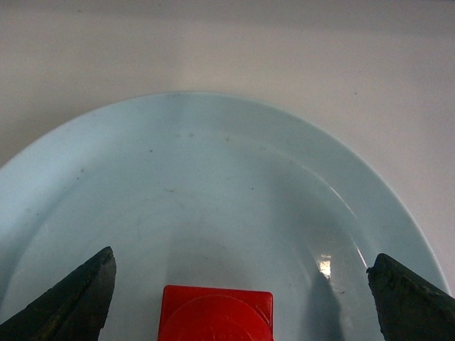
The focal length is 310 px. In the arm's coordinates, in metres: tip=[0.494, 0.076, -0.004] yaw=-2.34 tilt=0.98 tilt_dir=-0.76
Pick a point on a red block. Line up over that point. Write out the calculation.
Red block: pixel (217, 328)
Where the gripper would land: (241, 268)
Gap right in the image ≈ -0.007 m
Gap up in the image ≈ -0.023 m
Image right, in the arm's axes = (cos(yaw), sin(yaw)) = (cos(-2.34), sin(-2.34)) = (-0.696, -0.718)
Image up, in the arm's axes = (-sin(yaw), cos(yaw)) = (0.718, -0.696)
Move = gap right × image right + gap up × image up = -0.007 × (-0.696, -0.718) + (-0.023) × (0.718, -0.696) = (-0.012, 0.021) m
Target = tip + move = (0.494, 0.076) + (-0.012, 0.021) = (0.482, 0.097) m
Distance to move = √((-0.012)² + 0.021²) = 0.024 m
Lined up to begin with (within 0.02 m)? 0.024 ≥ 0.02, so no
